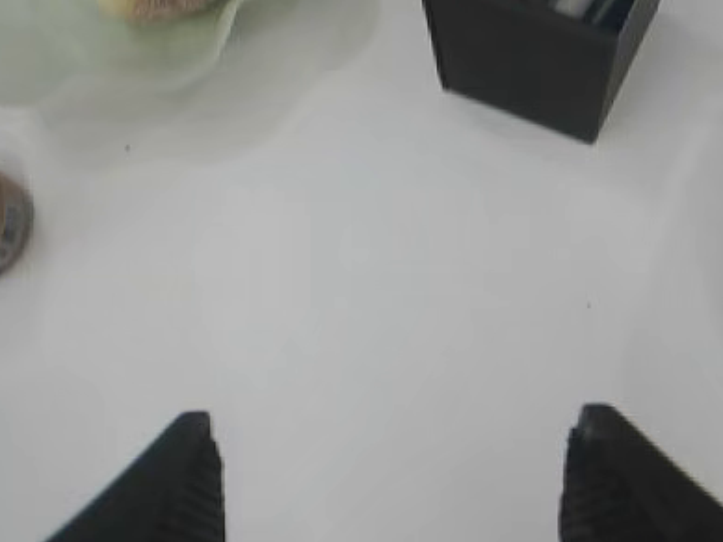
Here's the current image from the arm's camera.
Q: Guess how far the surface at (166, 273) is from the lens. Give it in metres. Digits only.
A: 0.401
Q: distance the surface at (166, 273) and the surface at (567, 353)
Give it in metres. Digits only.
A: 0.174
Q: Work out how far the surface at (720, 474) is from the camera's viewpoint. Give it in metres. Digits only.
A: 0.343
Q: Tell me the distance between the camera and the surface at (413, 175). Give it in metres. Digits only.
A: 0.389
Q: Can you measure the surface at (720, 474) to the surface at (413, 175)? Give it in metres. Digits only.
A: 0.170
